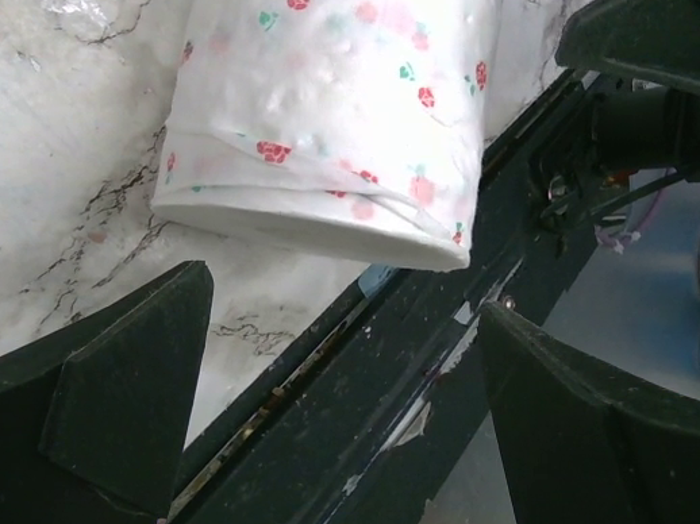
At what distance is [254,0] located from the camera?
5.44 inches

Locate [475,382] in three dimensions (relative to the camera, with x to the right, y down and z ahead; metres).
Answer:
(0.081, 0.078, 0.343)

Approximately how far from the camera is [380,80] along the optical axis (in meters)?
0.134

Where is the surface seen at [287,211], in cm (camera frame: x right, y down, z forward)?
(-1.5, -1.3, 13.1)

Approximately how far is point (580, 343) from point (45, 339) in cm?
42.4

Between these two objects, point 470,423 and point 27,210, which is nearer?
point 27,210

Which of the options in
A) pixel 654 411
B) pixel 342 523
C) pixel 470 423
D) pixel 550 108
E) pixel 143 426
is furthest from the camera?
pixel 550 108

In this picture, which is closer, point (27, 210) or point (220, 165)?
point (220, 165)

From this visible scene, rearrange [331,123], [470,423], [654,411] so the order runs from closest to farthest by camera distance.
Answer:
1. [654,411]
2. [331,123]
3. [470,423]

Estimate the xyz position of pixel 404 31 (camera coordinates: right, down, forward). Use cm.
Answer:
(1.4, -6.1, 13.7)

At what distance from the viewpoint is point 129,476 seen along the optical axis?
99 millimetres

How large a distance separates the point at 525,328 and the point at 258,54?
9.5 centimetres

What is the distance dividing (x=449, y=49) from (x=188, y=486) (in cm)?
19.8

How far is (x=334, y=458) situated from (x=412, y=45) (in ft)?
0.686

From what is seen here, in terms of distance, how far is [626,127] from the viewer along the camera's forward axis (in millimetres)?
394

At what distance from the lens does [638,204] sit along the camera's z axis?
504 millimetres

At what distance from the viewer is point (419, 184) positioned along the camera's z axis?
13.7cm

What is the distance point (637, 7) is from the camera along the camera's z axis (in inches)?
5.27

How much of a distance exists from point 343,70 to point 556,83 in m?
0.325

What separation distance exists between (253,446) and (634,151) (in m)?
0.346

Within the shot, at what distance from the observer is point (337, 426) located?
0.273 m

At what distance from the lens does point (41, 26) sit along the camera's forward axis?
0.575 feet

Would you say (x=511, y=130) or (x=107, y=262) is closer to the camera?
(x=107, y=262)
